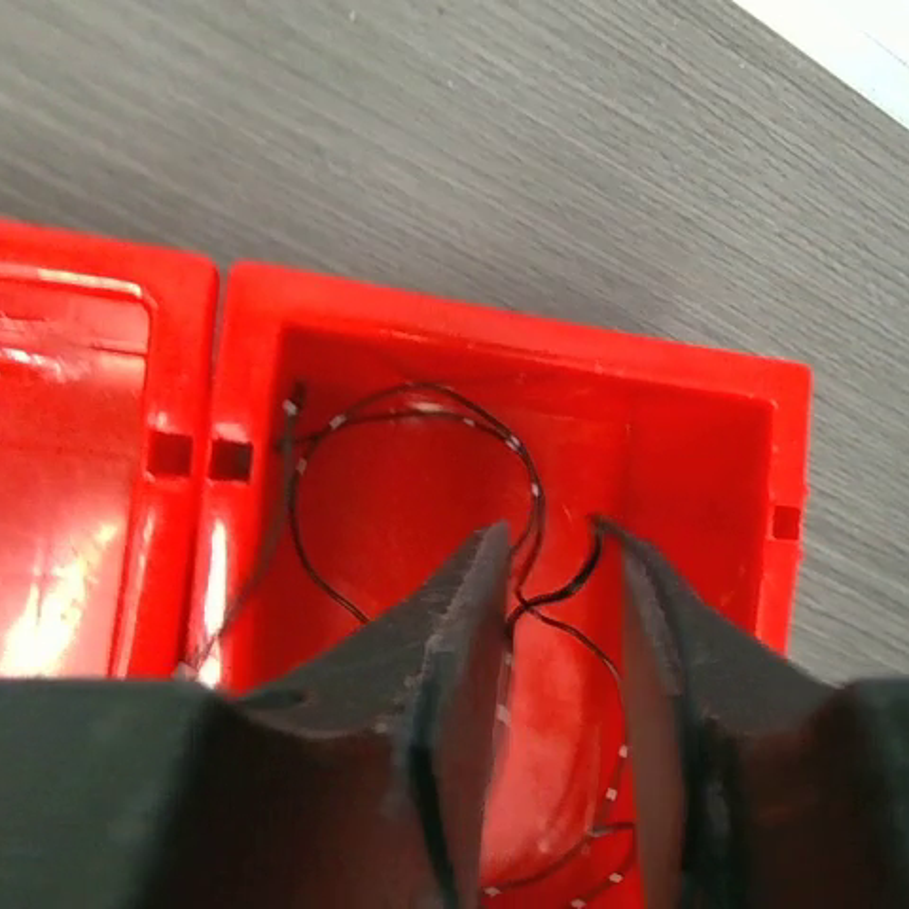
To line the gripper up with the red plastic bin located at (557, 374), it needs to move 0.1 cm left.
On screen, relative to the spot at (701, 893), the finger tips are higher.
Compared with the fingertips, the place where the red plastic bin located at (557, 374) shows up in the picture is higher.
